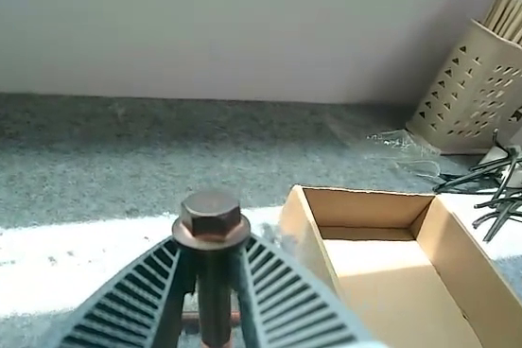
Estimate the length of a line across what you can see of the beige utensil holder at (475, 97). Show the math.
Real size ≈ 15.3 cm
Edge pixels: (446, 152), (514, 43)
Size in pixels = √((514 - 446)² + (152 - 43)²) = 128 px
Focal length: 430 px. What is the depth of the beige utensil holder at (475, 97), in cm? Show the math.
Depth = focal length × real size / size in pixels = 430 × 15.3 / 128 = 51.4 cm
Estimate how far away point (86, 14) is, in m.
0.41
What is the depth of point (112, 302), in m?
0.10
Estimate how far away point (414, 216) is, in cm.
41.3
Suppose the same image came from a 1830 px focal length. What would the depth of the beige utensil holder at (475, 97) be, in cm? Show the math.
Depth = focal length × real size / size in pixels = 1830 × 15.3 / 128 = 218.7 cm
